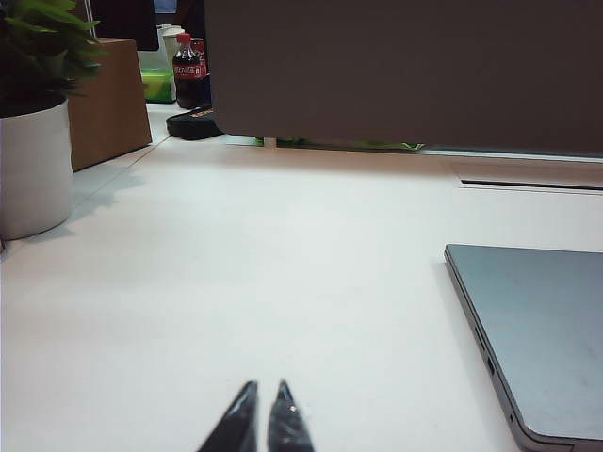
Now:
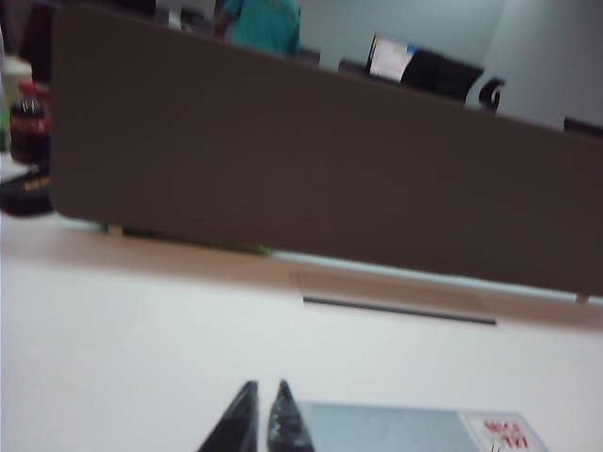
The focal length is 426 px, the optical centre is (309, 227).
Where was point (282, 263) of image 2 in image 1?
[432, 157]
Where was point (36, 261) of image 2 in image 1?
[209, 166]
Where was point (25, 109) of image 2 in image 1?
[184, 56]
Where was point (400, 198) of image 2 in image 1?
[570, 59]
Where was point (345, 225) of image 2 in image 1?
[503, 103]
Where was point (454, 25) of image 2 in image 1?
out of view
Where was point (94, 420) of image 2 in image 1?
[274, 261]
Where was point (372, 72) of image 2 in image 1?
out of view
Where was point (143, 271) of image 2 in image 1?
[298, 169]
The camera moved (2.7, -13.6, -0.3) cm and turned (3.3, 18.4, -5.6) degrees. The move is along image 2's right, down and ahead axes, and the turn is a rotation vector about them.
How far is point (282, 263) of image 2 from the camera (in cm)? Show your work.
Match in image 1: (432, 157)
Lens distortion: small
With the camera's turn undone = (432, 157) rotated by (-3.3, -18.4, 5.6) degrees = (296, 190)
Disparity in y = 190 - 263 = -73 px
Pixels from centre = 190 - 227 = -37 px
Depth = (focal length * move down - pixels from centre * move ahead) / disparity = (426 * (-13.6) - (-37) * (-0.3)) / (-73) = (-5793.6 - 11.1) / (-73) = -5804.7 / (-73) = 79.5 cm
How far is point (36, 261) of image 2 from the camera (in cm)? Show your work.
Match in image 1: (209, 166)
Lens distortion: small
With the camera's turn undone = (209, 166) rotated by (-3.3, -18.4, 5.6) degrees = (55, 166)
Disparity in y = 166 - 261 = -95 px
Pixels from centre = 166 - 227 = -61 px
Depth = (focal length * move down - pixels from centre * move ahead) / disparity = (426 * (-13.6) - (-61) * (-0.3)) / (-95) = (-5793.6 - 18.3) / (-95) = -5811.9 / (-95) = 61.2 cm
